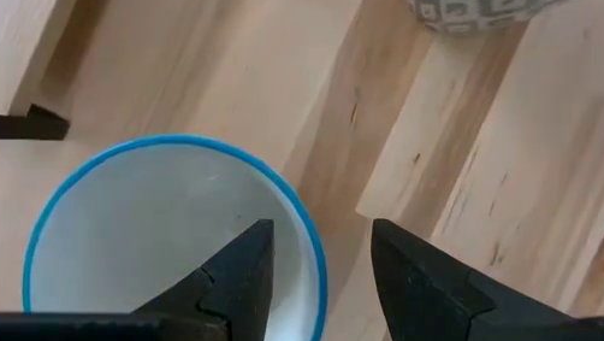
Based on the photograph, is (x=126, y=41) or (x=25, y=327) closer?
(x=25, y=327)

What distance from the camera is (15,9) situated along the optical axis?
0.519 feet

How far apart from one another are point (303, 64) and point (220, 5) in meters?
0.054

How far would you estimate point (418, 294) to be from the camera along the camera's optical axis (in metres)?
0.077

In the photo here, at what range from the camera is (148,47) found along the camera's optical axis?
0.205m

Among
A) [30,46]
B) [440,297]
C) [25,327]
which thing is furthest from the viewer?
[30,46]

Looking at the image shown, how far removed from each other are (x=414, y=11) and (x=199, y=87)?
12.1 cm

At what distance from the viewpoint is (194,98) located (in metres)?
0.207

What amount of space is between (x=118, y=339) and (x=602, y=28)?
27.0 centimetres

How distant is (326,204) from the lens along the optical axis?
211 millimetres

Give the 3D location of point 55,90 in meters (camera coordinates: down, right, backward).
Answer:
(-0.042, -0.132, -0.204)

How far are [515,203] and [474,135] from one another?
43 millimetres

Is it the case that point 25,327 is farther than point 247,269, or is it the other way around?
point 247,269

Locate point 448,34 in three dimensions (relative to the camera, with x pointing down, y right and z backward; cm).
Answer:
(-7.2, 7.8, -20.8)

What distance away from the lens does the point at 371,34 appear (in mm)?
209

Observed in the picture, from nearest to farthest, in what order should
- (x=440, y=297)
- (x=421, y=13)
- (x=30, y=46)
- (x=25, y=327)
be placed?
1. (x=25, y=327)
2. (x=440, y=297)
3. (x=30, y=46)
4. (x=421, y=13)

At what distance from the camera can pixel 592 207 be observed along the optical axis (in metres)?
0.216

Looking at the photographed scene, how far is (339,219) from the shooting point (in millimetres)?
211

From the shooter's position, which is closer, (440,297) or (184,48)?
(440,297)

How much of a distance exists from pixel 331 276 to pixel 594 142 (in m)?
0.162

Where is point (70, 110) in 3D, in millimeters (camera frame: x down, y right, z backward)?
(-32, -124, -205)

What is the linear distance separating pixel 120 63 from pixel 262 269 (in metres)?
0.169

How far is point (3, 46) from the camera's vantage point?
0.520 ft
